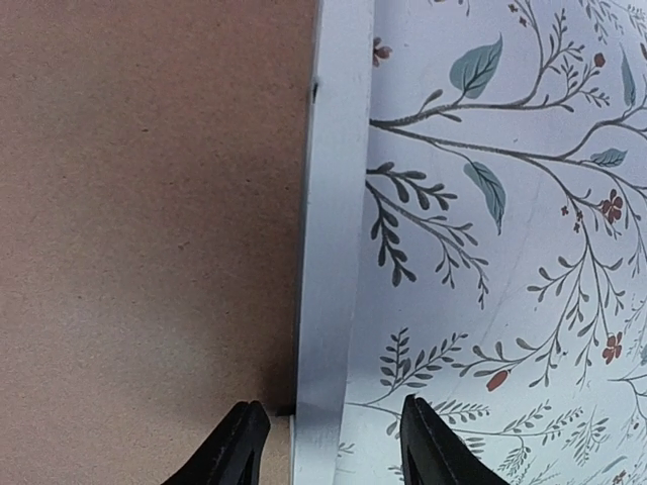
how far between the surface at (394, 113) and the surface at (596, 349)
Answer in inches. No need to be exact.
6 inches
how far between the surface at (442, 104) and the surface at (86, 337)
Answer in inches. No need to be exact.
6 inches
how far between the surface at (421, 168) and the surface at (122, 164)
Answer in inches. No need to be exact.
4 inches
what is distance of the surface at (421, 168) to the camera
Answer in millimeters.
107 millimeters
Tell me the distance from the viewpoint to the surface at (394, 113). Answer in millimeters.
104 millimeters
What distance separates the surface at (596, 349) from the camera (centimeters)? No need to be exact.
13 centimeters
